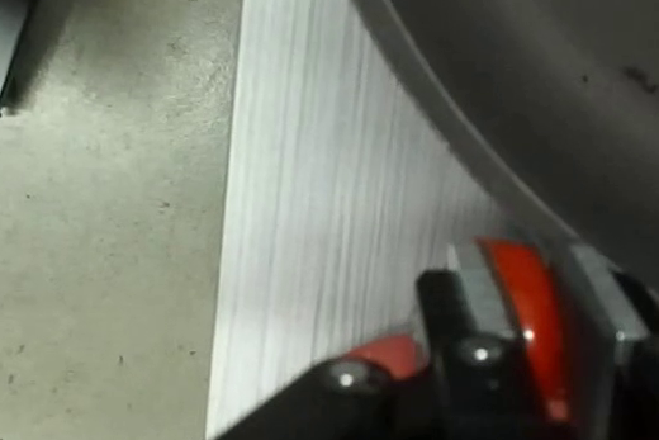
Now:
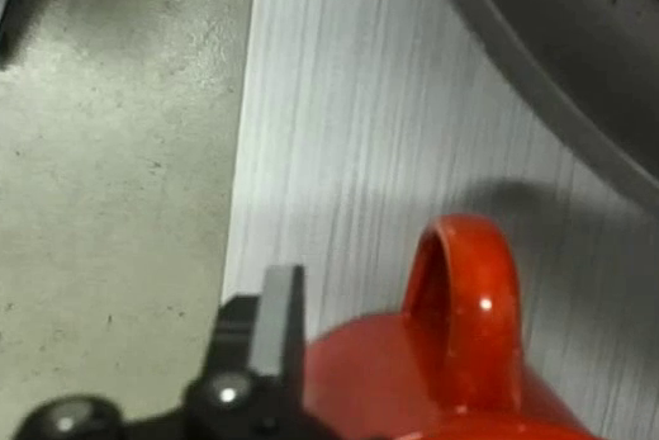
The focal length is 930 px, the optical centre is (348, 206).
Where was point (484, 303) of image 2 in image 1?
moved
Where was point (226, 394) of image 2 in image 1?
on the gripper
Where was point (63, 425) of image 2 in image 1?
on the gripper
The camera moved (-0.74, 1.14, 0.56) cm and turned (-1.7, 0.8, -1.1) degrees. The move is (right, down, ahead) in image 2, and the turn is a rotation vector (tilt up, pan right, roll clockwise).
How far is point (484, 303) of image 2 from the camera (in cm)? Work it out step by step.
In image 1: it moved, so can't triangulate
Depth ≈ 16.8 cm
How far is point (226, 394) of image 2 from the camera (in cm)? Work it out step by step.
In image 1: it moves with the camera, so can't triangulate
Depth ≈ 11.5 cm
